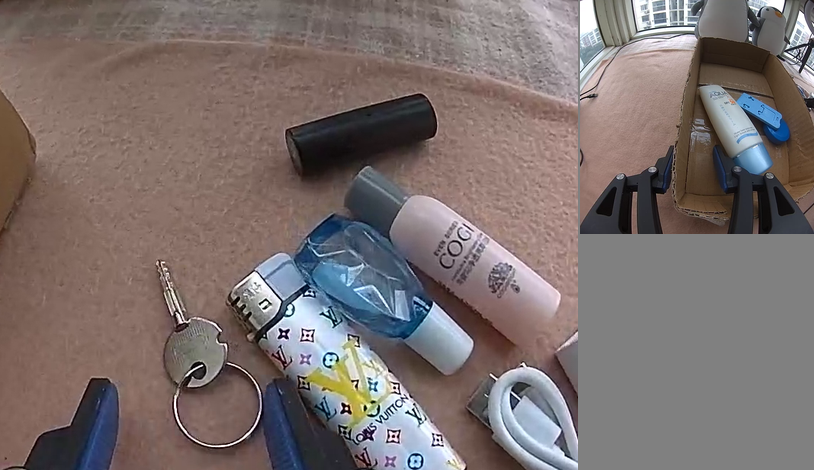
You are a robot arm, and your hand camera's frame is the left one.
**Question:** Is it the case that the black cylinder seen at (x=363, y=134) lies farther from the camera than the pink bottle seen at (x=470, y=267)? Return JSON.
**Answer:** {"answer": true}

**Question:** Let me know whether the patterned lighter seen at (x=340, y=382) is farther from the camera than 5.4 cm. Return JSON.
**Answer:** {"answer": true}

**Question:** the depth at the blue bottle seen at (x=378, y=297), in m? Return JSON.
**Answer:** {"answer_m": 0.121}

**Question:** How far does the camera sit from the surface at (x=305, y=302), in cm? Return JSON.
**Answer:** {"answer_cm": 12.8}

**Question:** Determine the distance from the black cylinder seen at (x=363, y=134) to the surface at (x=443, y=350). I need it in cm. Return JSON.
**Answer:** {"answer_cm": 7.3}

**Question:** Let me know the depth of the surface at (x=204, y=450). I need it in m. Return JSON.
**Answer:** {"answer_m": 0.118}

